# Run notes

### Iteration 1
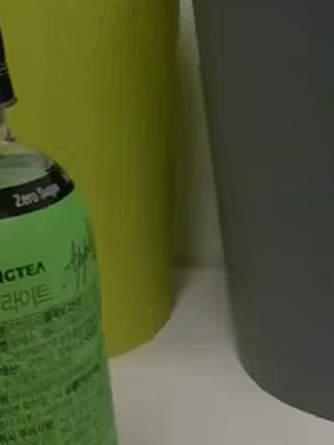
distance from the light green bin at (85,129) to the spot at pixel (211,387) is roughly 158 mm
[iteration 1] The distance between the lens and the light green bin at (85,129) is 337 mm.
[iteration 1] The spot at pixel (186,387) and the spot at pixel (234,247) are 87 mm apart.

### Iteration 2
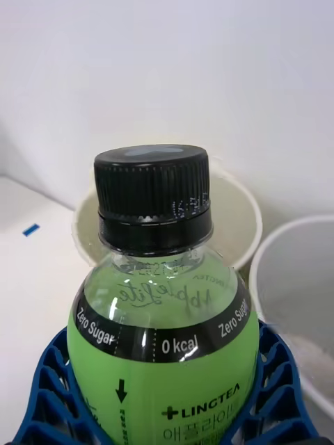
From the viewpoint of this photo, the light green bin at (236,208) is 334 mm away.
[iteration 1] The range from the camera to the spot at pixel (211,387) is 367 mm.
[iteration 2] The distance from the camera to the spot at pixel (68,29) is 345 mm.
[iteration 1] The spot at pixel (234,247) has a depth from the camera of 345 mm.
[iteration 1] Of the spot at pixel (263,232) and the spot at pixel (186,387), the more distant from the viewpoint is the spot at pixel (186,387).
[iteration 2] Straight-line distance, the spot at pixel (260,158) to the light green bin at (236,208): 65 mm.
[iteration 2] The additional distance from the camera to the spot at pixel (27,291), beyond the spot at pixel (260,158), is 214 mm.
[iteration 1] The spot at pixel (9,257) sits 153 mm from the camera.
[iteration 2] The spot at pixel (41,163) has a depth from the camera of 598 mm.
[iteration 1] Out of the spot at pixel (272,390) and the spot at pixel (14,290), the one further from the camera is the spot at pixel (272,390).
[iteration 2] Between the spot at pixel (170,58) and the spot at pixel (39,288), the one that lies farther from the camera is the spot at pixel (39,288).
